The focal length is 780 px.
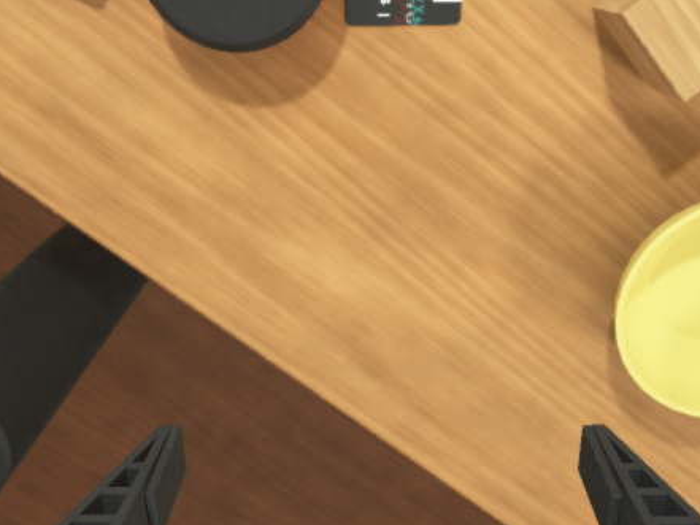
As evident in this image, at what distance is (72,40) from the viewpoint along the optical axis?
0.369m

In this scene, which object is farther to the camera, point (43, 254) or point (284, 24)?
point (43, 254)

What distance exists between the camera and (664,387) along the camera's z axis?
39.4 centimetres

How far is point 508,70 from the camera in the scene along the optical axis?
368mm

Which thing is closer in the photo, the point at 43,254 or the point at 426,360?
the point at 426,360

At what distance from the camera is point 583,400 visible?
43.2 cm

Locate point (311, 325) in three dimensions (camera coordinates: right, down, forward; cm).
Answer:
(-2.1, 3.4, 42.1)

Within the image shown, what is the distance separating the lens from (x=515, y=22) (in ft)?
1.180

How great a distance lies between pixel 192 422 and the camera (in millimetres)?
1455

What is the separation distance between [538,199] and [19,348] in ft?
1.056

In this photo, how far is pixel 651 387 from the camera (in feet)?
1.262

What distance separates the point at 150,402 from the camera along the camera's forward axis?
1441 mm

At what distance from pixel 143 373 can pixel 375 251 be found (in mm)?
1107

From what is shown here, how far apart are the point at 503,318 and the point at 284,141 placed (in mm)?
148

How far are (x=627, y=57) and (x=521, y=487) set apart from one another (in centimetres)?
24.7

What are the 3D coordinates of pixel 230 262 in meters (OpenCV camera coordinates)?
(-0.063, 0.000, 0.409)
